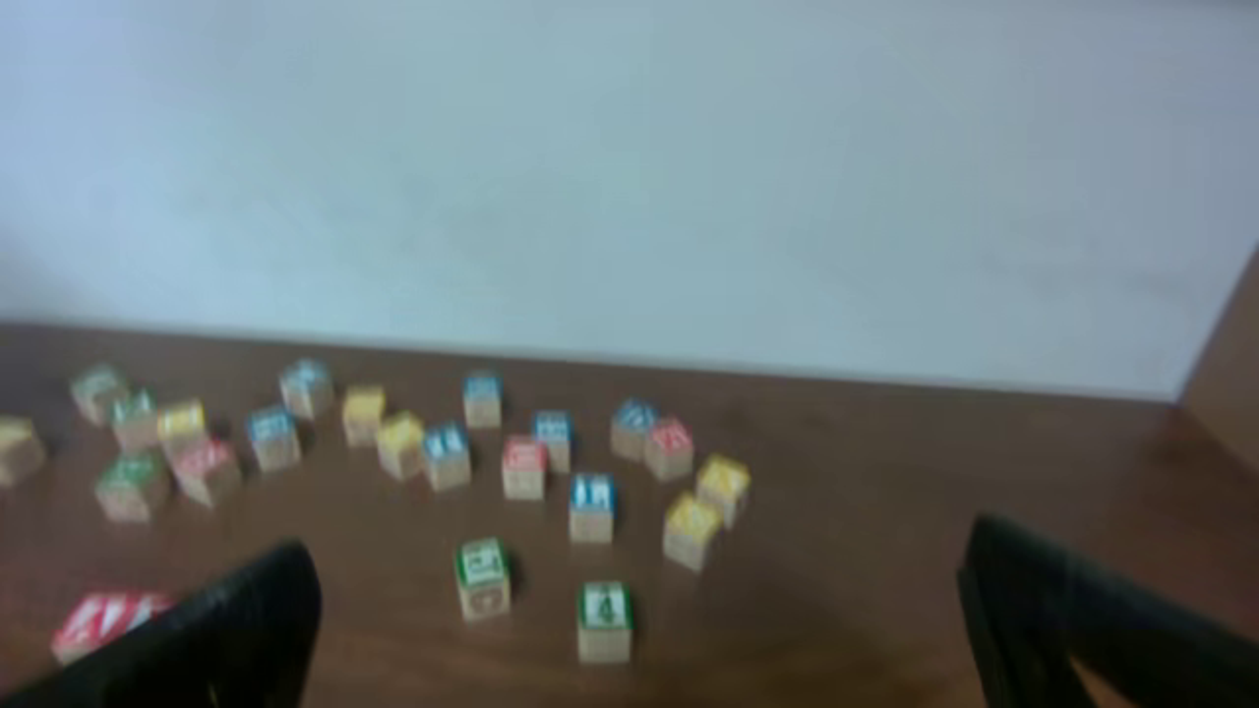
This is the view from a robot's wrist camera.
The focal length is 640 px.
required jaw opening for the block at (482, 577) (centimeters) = 3.1
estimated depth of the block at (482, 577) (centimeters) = 39.3
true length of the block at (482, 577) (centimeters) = 4.6
